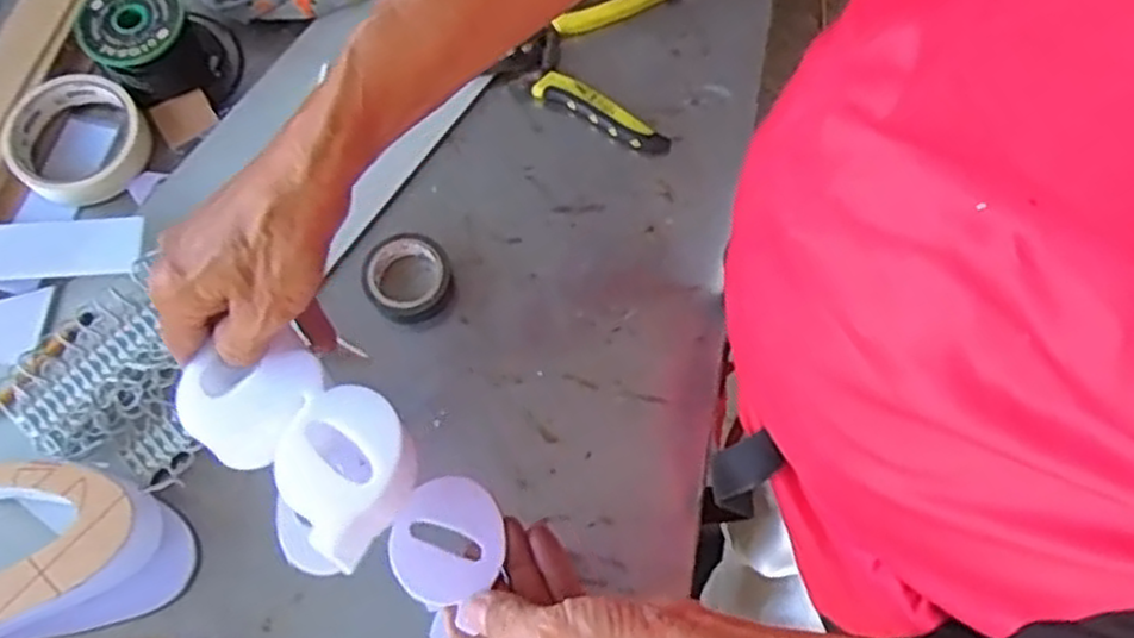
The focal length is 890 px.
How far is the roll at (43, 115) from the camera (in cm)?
61.3
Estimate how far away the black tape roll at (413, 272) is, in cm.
57.8
